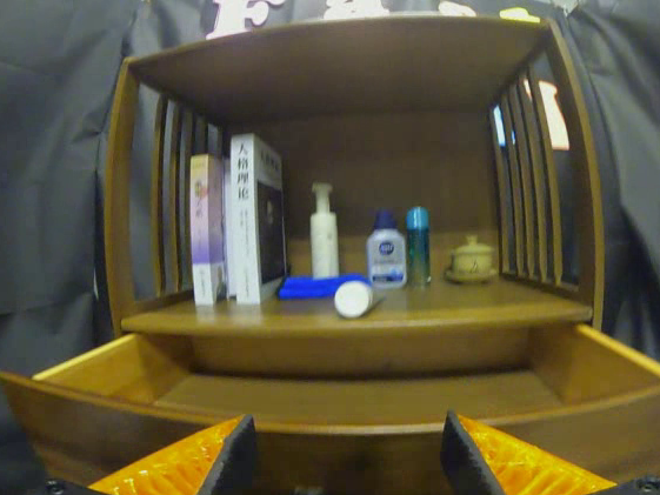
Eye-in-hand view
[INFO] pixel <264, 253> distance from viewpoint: 576mm.
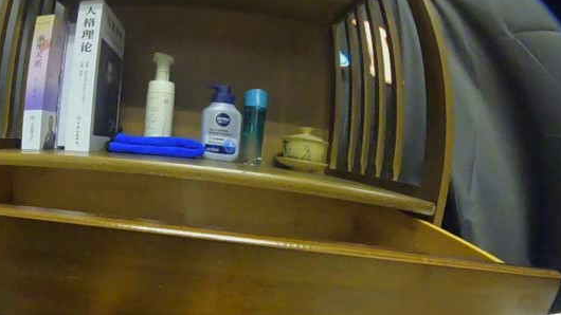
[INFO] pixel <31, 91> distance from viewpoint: 387mm.
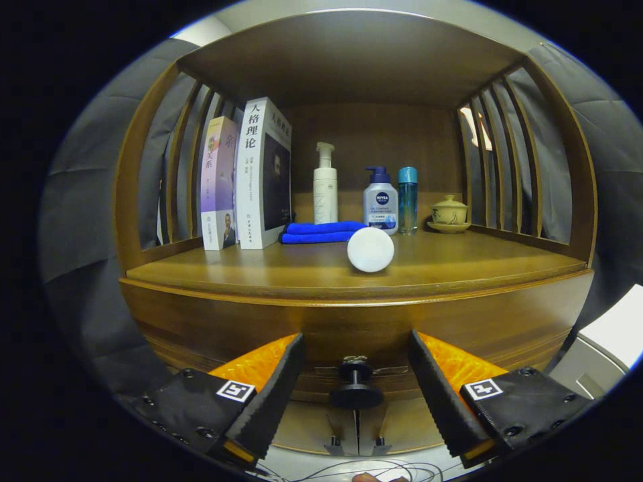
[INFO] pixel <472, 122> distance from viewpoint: 353mm.
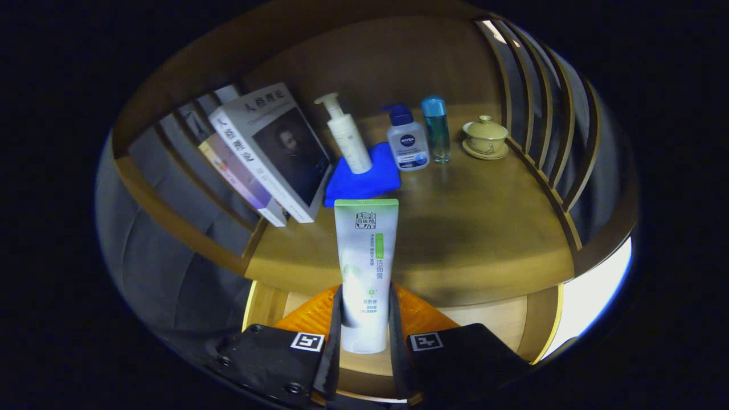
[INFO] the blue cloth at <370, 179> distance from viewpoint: 334mm.
